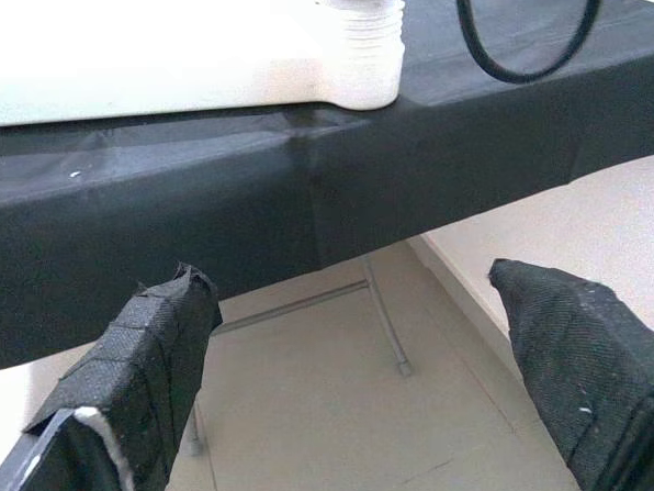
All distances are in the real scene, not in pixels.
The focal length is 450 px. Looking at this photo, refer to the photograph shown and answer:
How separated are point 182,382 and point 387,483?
80.1cm

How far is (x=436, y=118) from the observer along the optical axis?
310 millimetres

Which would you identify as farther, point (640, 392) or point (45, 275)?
point (45, 275)

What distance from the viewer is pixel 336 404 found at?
82.6 cm

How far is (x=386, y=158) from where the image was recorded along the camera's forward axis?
0.311m

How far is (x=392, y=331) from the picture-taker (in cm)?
88.3

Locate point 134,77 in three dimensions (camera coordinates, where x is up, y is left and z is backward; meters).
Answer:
(0.109, 0.125, -0.286)

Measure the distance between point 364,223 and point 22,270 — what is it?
22.7cm

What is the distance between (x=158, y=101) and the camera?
0.302 meters

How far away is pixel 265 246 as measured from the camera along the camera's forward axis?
31.5 cm

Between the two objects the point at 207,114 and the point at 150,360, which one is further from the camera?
the point at 207,114

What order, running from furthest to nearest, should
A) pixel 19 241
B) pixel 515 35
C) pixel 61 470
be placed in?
1. pixel 515 35
2. pixel 19 241
3. pixel 61 470

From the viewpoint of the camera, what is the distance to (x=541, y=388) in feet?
0.267

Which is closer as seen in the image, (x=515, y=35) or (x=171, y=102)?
(x=171, y=102)

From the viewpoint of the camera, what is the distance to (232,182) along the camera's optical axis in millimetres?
285

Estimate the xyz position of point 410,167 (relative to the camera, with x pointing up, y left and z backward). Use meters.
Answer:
(0.056, -0.061, -0.321)

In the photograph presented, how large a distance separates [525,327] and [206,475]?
32.46 inches

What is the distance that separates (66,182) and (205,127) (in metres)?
0.094

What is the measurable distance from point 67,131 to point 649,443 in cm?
34.8

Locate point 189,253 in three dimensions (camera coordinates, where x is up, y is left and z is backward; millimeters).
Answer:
(-5, 92, -298)

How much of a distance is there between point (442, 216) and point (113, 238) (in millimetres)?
244

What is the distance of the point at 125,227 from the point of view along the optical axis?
27.4cm

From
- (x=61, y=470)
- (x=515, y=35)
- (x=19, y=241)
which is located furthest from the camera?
(x=515, y=35)
